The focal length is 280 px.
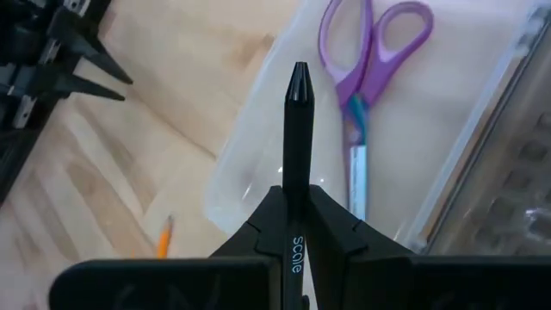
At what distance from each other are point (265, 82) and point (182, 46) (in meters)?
0.125

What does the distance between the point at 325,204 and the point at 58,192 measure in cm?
40.7

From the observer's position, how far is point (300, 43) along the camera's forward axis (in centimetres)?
23.4

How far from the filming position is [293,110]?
89 mm

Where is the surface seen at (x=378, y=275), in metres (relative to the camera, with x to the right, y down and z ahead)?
(0.018, 0.021, 0.048)

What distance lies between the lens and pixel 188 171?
26.4cm

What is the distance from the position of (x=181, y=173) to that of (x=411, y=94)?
0.206m

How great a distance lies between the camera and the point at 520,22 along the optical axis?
16.2 cm

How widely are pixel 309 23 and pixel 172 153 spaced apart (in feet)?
0.575

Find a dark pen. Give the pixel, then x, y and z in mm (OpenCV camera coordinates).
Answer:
(298,129), at (8, -8, 91)

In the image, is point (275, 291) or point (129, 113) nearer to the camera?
point (275, 291)

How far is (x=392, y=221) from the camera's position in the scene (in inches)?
6.81

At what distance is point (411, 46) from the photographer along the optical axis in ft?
0.607

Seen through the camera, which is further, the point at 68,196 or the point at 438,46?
the point at 68,196

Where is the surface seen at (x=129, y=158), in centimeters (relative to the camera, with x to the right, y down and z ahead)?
(-15.8, 0.4, 31.0)

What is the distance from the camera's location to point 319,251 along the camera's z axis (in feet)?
0.260

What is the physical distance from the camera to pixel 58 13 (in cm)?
25.0

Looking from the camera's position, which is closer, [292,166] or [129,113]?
[292,166]
